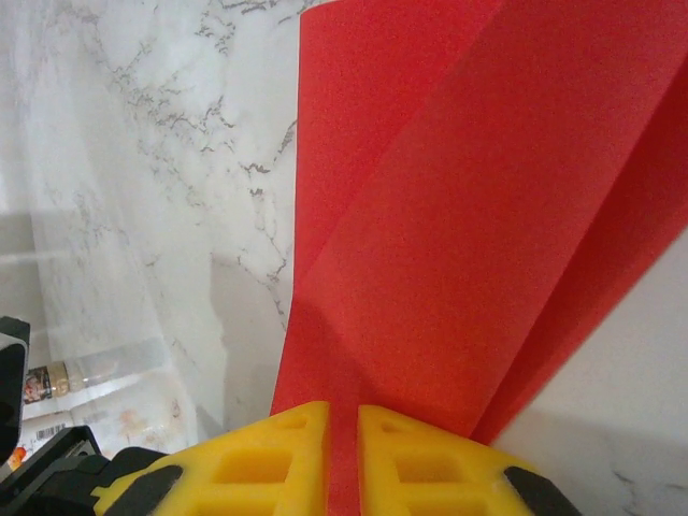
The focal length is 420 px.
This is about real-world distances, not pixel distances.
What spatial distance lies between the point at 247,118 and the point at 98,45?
15.7 cm

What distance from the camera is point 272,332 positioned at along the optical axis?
0.412 ft

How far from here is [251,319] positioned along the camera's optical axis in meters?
0.134

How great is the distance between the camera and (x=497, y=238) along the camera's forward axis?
6.3cm

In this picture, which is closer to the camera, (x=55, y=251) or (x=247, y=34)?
(x=247, y=34)

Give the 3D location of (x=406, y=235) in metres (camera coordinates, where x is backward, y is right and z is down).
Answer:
(-0.073, 0.011, -0.004)

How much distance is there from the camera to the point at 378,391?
0.279 ft

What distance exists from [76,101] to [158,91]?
146 millimetres

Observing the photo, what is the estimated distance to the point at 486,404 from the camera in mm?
70

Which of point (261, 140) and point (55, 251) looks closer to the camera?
point (261, 140)

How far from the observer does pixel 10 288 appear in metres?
0.574

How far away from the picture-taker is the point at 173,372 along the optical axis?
0.196 metres

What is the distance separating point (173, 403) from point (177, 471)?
156 millimetres

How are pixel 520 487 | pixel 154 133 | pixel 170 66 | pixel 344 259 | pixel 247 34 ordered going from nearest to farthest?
1. pixel 520 487
2. pixel 344 259
3. pixel 247 34
4. pixel 170 66
5. pixel 154 133

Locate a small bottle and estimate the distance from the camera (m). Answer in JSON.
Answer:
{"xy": [54, 378], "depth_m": 0.459}

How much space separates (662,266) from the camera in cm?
5.3

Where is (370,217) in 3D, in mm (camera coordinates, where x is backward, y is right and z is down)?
(-79, 5, -8)

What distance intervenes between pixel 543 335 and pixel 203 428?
0.515ft
